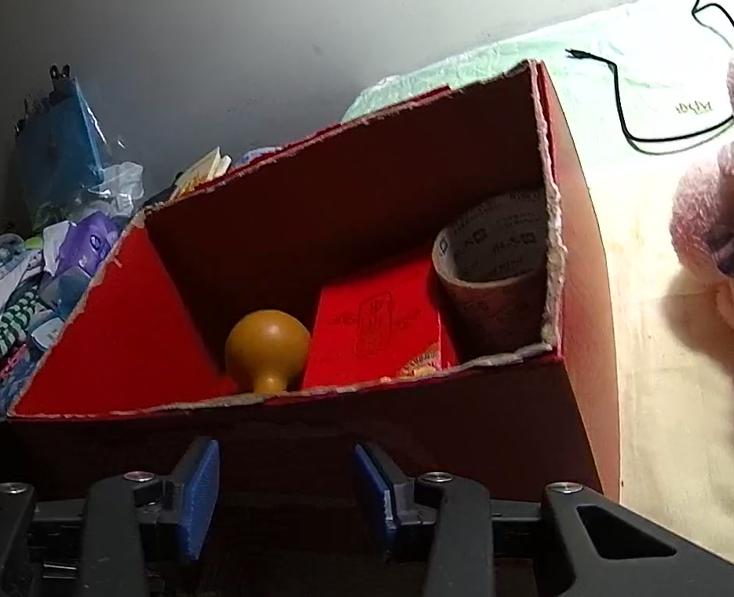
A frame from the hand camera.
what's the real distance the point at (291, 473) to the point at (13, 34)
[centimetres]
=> 96.9 centimetres
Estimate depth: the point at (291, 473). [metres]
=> 0.213 metres
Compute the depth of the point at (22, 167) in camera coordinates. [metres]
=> 0.938 metres
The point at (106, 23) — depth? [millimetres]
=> 752 millimetres
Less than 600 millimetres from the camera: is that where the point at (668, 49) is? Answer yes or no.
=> yes
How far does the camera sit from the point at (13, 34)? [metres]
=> 0.799 metres
